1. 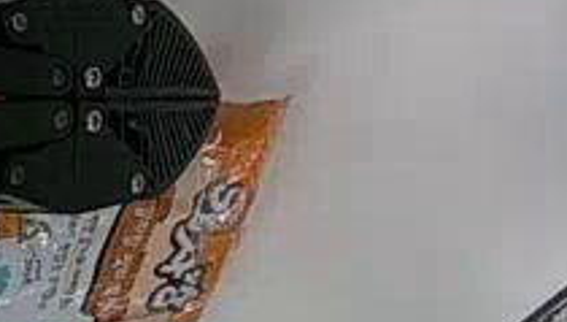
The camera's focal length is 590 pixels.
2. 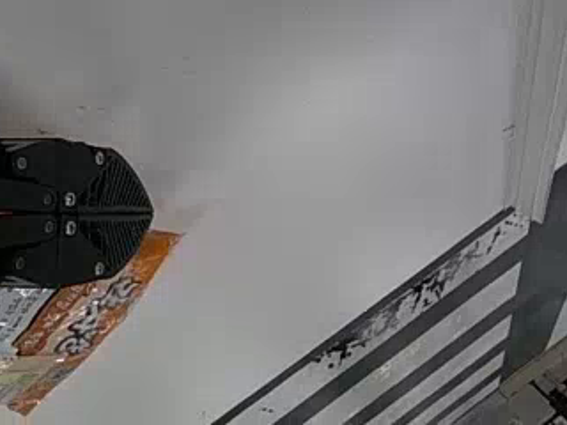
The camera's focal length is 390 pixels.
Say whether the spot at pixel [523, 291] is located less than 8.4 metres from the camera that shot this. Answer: yes
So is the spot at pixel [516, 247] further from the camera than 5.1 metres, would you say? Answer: no
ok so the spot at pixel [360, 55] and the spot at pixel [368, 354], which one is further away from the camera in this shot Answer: spot at pixel [368, 354]
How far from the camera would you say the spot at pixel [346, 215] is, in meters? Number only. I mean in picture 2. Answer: 0.361
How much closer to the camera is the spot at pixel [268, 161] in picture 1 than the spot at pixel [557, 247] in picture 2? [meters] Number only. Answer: 2.805
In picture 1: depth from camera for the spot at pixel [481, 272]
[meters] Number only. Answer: 0.424
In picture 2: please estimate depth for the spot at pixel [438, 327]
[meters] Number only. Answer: 2.872
